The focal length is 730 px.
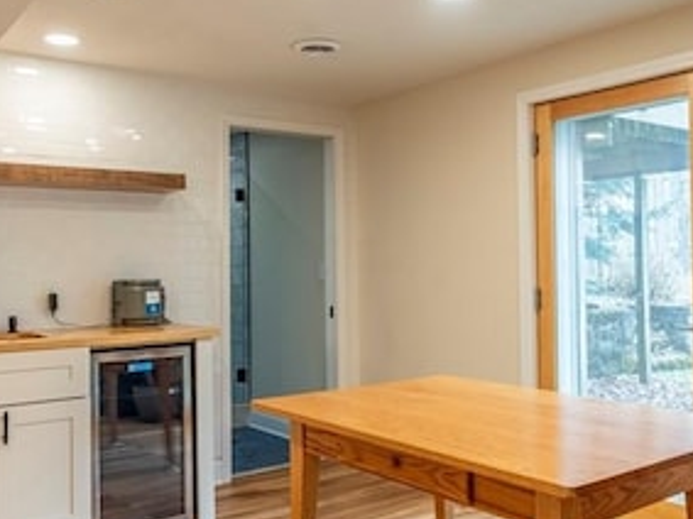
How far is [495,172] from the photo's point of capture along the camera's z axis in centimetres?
400

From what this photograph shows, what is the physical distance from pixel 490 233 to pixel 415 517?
1.55 meters

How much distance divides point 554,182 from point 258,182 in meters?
2.74

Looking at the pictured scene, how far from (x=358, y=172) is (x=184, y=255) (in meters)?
1.38

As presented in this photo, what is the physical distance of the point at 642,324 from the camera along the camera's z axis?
340 cm

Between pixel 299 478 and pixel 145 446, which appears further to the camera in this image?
pixel 145 446

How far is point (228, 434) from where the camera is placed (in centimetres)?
430

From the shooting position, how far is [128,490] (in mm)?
3349

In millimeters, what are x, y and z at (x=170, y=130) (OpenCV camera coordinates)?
(-1006, -725, 4201)

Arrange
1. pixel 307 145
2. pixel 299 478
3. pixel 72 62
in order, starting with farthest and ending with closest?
pixel 307 145 → pixel 72 62 → pixel 299 478

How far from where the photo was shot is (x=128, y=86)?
4.08 meters

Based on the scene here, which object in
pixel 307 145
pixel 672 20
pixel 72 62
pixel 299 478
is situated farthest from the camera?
pixel 307 145

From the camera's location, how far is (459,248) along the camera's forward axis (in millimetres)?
4216

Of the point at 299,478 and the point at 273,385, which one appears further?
the point at 273,385

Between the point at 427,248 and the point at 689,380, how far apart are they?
1697 millimetres

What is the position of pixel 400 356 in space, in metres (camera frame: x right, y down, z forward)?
(0.34, 0.62, 4.61)

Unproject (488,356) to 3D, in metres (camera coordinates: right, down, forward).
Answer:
(0.78, 0.54, 4.03)

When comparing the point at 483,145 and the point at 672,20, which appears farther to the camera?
the point at 483,145

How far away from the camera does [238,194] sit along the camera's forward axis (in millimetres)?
5835

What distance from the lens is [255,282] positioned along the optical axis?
587 centimetres

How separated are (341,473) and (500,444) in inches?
109

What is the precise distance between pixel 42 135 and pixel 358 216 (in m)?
2.05

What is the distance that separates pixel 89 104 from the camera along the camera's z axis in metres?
3.94
